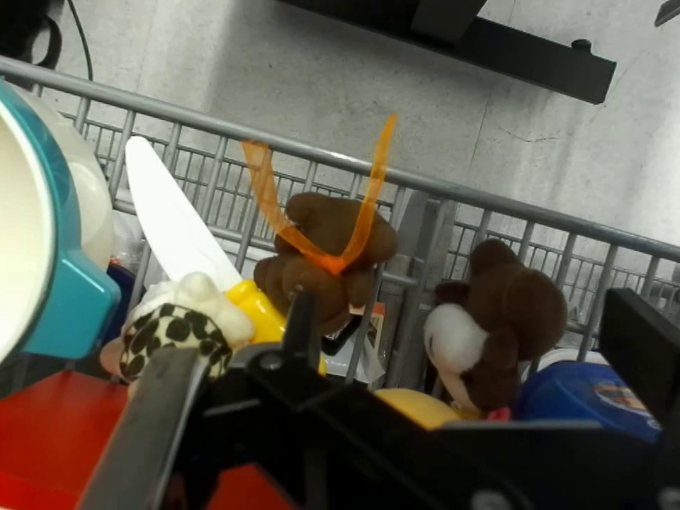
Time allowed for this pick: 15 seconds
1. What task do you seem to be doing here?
I seem to be reaching into a wire bin of mixed items, perhaps to pick up one of the toys.
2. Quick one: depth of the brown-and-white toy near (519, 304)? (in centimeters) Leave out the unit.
18.7
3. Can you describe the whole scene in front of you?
I am looking down at a grey wire bin holding soft toys, a white blade-shaped item with a yellow handle, and other colourful things. A teal and white container is at the left, and my dark gripper is in the foreground. Beyond the bin is a pale floor with a black metal base on it.
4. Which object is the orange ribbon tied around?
A brown plush toy
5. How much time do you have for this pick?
15 seconds
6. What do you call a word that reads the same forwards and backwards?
A word that reads the same in both directions is called a palindrome.
